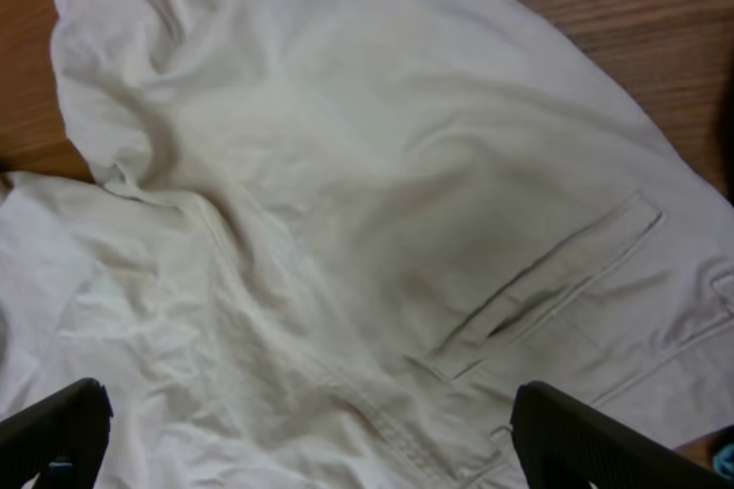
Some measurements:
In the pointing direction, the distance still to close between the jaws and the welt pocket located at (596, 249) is 14.4 cm.
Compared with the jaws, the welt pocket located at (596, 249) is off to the right.
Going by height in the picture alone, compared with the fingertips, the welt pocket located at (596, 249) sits higher.
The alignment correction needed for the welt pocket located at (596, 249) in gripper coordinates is 15.5 cm to the right and 3.1 cm down.
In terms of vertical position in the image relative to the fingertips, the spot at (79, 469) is further down.
